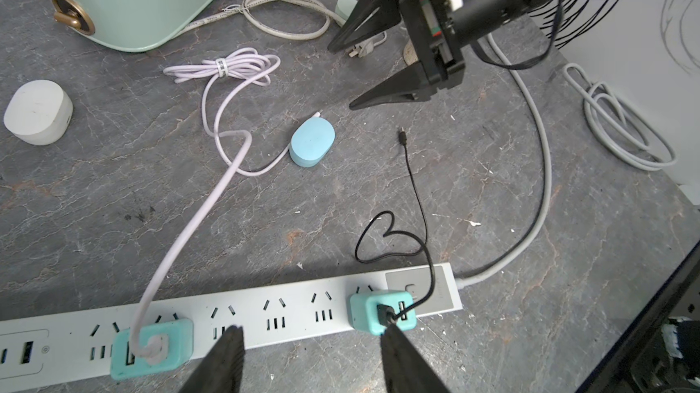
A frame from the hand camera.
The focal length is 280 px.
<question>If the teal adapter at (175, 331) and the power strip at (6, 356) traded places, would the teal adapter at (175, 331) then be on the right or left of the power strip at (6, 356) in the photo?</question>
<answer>Left</answer>
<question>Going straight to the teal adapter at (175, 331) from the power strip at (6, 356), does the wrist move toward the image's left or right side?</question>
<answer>Right</answer>
